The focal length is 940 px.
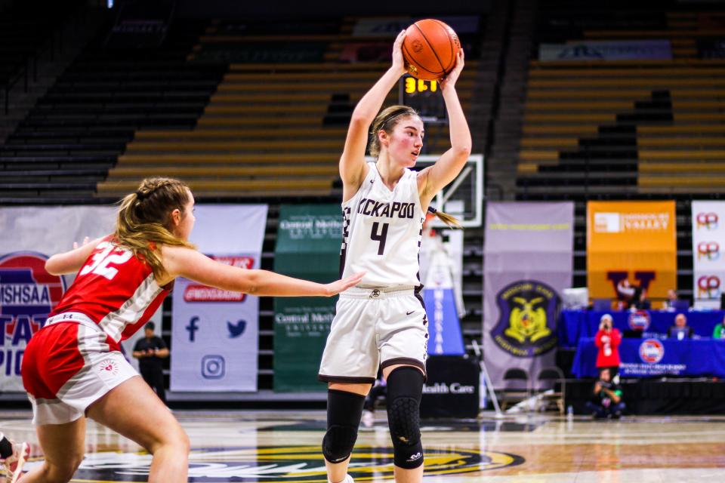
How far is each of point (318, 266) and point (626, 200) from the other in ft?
19.3

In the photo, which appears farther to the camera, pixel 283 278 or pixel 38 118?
pixel 38 118

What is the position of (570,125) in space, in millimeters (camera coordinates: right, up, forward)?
(4460, 2485, 20172)

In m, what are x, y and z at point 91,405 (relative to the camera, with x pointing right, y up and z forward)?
(-1.01, -0.61, 3.49)

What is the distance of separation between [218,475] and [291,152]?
1379 centimetres

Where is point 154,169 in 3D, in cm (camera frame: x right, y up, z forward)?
(-432, 150, 1953)

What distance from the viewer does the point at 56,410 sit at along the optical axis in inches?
140

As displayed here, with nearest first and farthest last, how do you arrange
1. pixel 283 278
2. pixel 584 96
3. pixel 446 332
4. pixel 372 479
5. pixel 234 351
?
pixel 283 278
pixel 372 479
pixel 446 332
pixel 234 351
pixel 584 96

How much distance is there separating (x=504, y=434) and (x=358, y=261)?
6.92m

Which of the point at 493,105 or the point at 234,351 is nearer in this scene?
the point at 234,351

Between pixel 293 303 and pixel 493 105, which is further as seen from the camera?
pixel 493 105

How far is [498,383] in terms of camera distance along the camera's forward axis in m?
16.2

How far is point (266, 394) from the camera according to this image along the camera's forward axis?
16922 mm

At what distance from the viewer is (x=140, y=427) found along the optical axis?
346 centimetres

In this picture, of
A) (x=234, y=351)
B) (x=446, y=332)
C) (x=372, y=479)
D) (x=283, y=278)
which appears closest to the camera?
(x=283, y=278)

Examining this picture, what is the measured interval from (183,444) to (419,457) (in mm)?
1303

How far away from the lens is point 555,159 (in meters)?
19.3

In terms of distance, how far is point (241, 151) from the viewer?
20.2 metres

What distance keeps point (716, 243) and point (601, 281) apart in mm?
2135

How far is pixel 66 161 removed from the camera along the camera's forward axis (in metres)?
20.1

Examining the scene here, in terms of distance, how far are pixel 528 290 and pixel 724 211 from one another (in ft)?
12.5

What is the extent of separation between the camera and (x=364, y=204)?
4.66 m

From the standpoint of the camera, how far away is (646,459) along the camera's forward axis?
25.7ft
